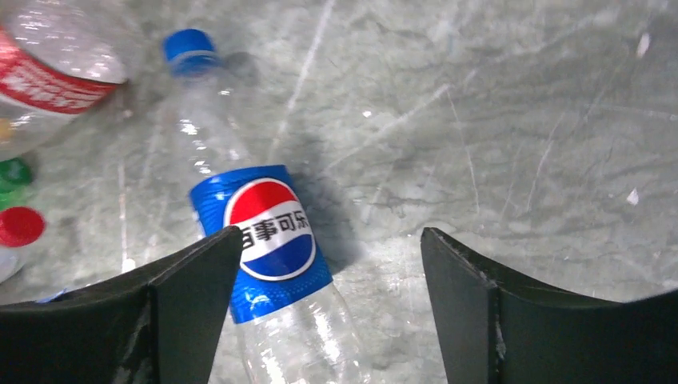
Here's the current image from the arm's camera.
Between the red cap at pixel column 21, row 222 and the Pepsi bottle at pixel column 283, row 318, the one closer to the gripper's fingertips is the Pepsi bottle.
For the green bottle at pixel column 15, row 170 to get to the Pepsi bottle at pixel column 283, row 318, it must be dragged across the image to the right.
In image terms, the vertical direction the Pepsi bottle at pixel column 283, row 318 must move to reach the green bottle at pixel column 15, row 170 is up.
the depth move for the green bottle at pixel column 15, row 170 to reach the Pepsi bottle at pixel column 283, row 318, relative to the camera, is closer
